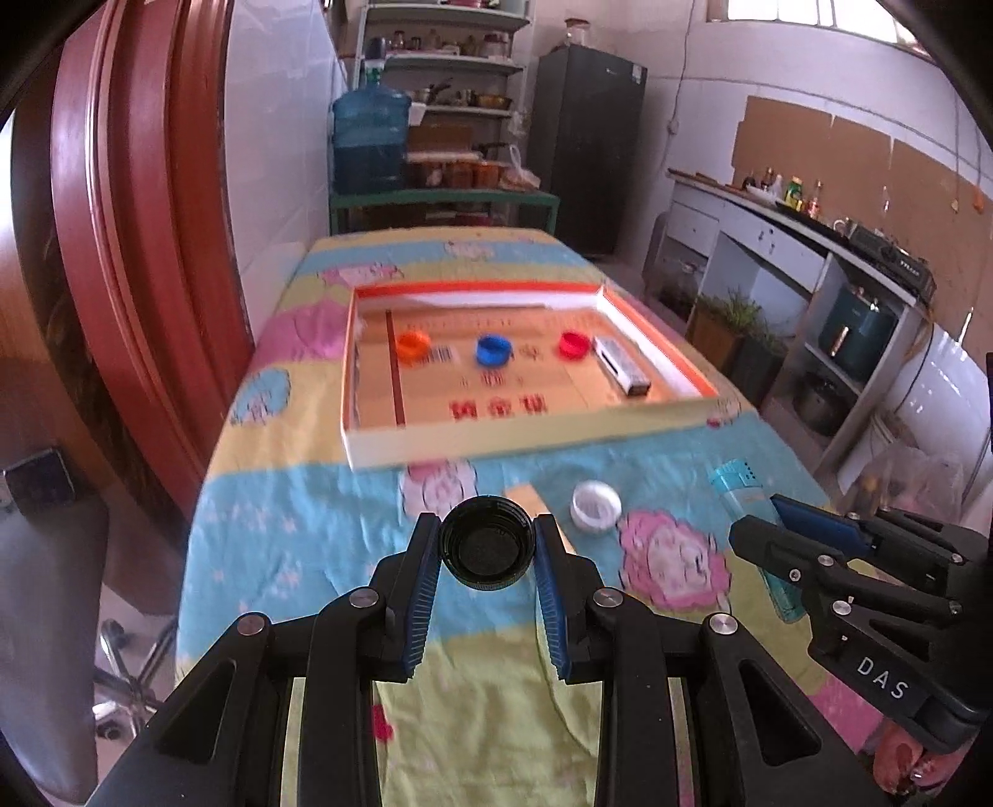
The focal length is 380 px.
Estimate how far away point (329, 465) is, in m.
0.235
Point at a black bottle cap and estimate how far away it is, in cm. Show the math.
Location: (486, 542)
Edge pixels: (487, 496), (487, 591)
Size in the image = 591 - 496 = 95 px
True size ≈ 3.1 cm
Distance from the camera = focal length · true size / size in the image = 380 · 3.1 / 95 = 12.4 cm
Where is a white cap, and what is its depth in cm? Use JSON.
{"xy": [597, 504], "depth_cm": 22.8}
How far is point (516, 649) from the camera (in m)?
0.164
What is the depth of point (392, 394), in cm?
28.8
